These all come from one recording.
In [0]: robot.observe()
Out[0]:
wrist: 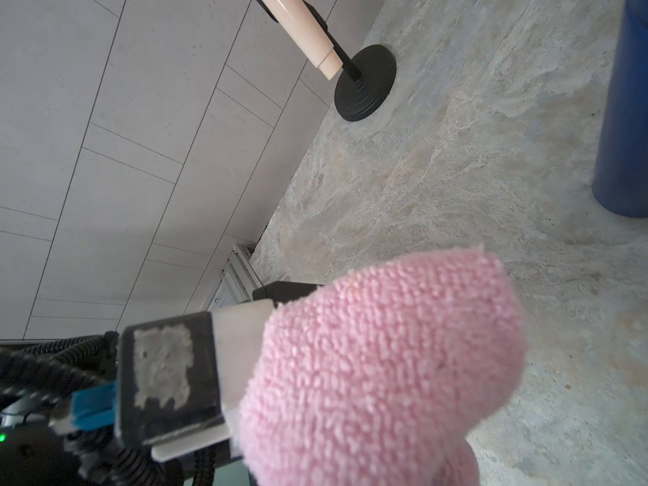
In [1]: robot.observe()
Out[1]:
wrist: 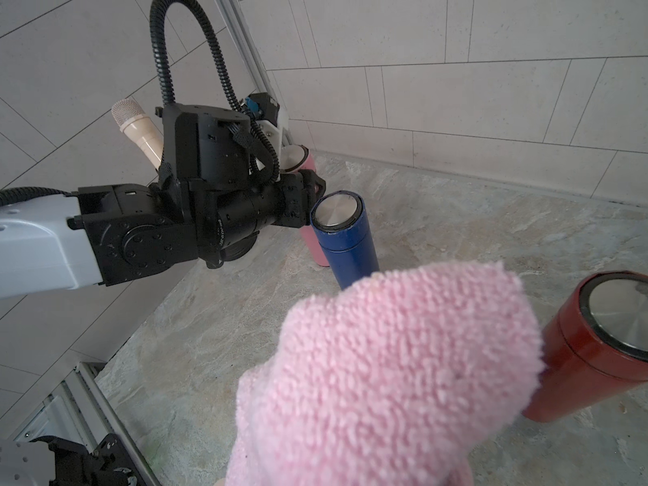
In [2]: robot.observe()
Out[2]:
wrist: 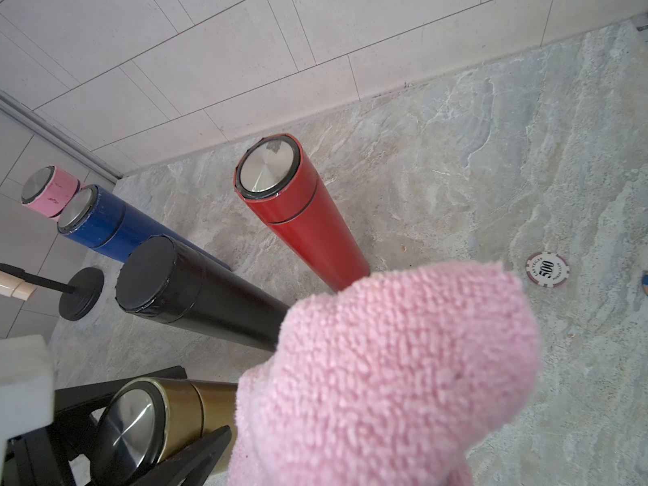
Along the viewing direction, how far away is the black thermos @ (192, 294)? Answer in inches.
8.9 inches
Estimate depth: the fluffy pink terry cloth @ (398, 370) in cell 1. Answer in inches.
1.9 inches
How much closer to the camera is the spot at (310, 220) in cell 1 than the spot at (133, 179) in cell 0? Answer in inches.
7.3 inches
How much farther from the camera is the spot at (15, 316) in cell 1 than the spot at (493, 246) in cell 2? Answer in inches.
7.2 inches
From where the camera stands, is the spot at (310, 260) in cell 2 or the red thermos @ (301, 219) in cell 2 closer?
The red thermos @ (301, 219) in cell 2
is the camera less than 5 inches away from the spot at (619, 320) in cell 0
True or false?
False
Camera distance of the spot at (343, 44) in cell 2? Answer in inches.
19.2 inches
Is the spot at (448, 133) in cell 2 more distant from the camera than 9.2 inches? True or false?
True
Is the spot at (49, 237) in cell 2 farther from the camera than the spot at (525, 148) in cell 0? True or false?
True
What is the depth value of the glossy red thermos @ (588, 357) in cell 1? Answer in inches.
7.1 inches
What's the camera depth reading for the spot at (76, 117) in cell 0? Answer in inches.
16.9 inches
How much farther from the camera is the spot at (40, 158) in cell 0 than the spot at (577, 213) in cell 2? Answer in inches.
4.2 inches
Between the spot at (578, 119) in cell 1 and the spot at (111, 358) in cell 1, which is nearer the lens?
The spot at (578, 119) in cell 1
